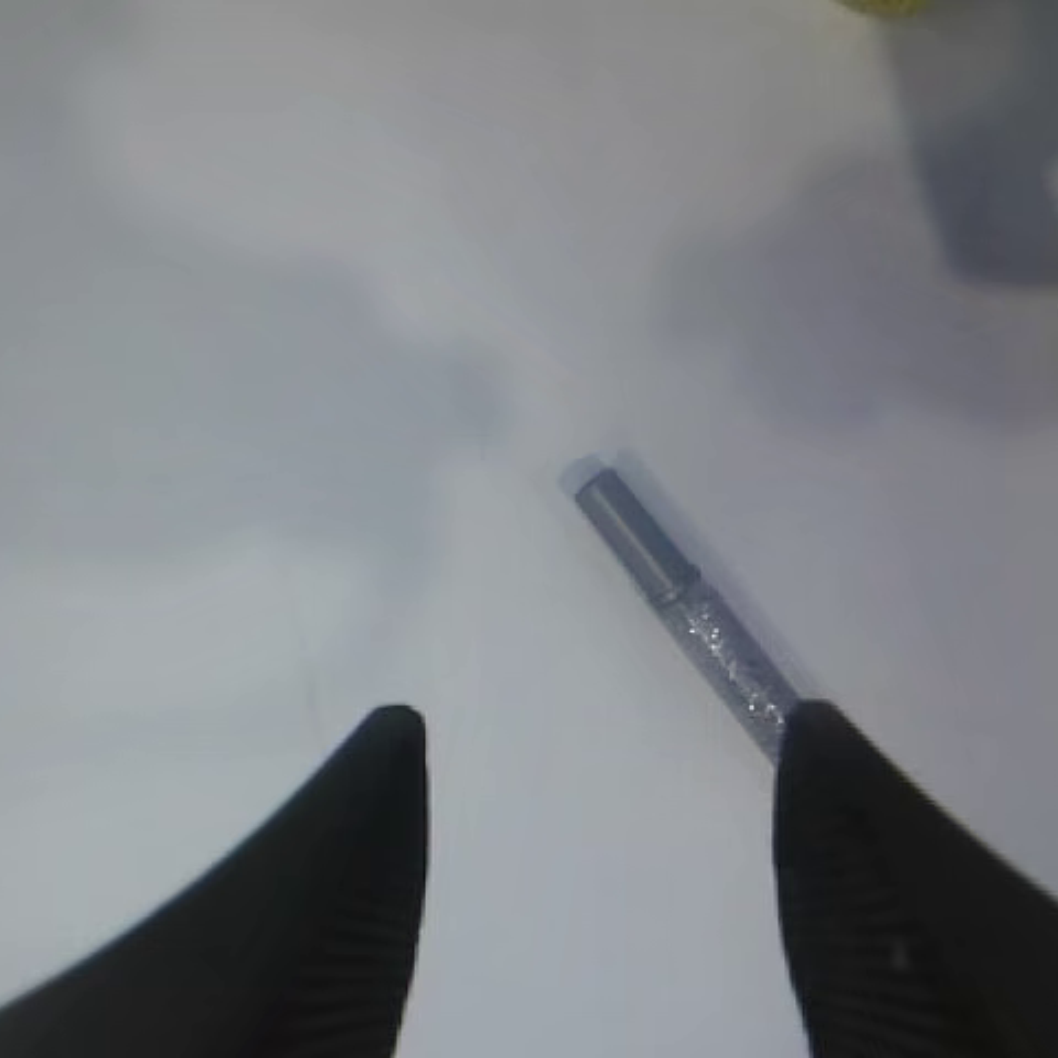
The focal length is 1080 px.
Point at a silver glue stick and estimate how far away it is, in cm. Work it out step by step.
Pixel: (682, 620)
Edges: (663, 623), (713, 584)
Size in the image = √((713 − 663)² + (623 − 584)²) = 63 px
Real size ≈ 1.5 cm
Depth = focal length × real size / size in the image = 1080 × 1.5 / 63 = 25.7 cm
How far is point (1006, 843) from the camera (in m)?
0.27
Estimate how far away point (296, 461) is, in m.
0.25
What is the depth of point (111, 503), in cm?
24.5
